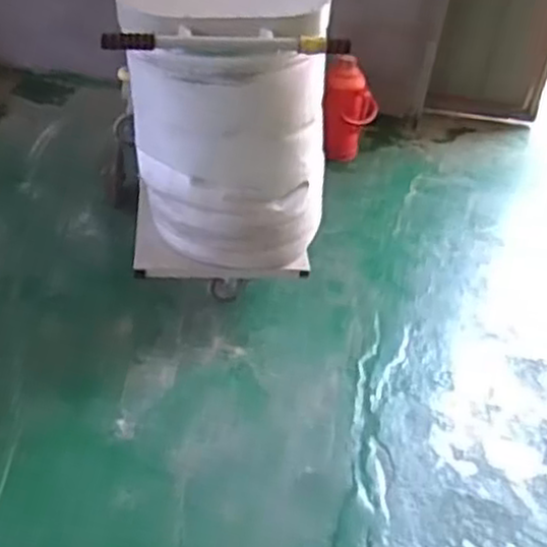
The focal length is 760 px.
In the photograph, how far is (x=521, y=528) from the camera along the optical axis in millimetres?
1721

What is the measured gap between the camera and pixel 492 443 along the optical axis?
187.1cm

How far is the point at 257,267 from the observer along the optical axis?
6.461 ft

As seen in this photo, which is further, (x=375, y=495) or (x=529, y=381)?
(x=529, y=381)

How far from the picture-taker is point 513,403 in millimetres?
1969

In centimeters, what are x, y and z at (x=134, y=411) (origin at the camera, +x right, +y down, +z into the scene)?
(-33.5, 33.2, 183.9)

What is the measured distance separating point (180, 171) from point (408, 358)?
78.6cm

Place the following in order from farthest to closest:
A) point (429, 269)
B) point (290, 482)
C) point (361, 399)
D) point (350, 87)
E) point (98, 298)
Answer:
point (350, 87) → point (429, 269) → point (98, 298) → point (361, 399) → point (290, 482)

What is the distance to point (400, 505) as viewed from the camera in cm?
172.8

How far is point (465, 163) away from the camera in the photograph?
2755 millimetres

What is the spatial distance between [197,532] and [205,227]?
2.375 ft

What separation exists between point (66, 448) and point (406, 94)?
1821 mm

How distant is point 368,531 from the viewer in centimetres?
166.6

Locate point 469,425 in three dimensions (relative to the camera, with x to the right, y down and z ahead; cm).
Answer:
(47.4, 36.7, 191.2)

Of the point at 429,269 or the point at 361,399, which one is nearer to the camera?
the point at 361,399

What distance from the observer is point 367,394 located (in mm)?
1943

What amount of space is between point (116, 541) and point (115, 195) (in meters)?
1.165

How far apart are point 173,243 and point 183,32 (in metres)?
0.615

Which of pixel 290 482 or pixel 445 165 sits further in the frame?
pixel 445 165

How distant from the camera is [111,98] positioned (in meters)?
2.774

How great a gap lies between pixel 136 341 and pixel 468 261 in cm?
107.3

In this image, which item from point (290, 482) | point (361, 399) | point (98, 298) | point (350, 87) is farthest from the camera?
point (350, 87)

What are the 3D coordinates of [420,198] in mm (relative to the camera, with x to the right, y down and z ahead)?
(500, -257, 2620)
